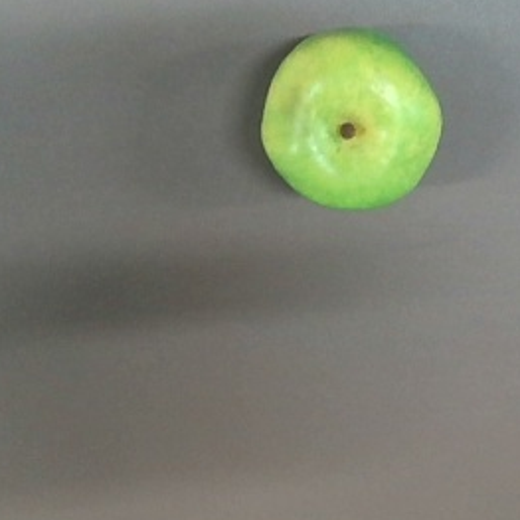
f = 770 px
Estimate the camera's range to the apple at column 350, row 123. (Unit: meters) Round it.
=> 0.33 meters
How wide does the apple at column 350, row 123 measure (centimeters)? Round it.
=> 8 centimeters
